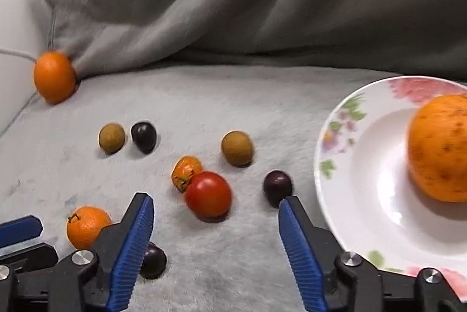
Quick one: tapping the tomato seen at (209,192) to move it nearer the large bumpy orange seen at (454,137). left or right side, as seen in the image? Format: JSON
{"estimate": "left"}
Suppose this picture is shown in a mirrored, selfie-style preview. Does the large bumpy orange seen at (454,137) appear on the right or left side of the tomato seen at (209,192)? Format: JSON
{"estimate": "left"}
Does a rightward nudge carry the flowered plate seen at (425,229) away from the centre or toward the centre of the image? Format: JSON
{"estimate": "away from the centre"}
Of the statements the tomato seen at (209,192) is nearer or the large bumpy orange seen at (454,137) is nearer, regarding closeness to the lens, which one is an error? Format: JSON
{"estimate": "the tomato is nearer"}
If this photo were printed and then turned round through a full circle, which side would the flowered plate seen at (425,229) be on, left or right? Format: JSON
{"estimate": "right"}
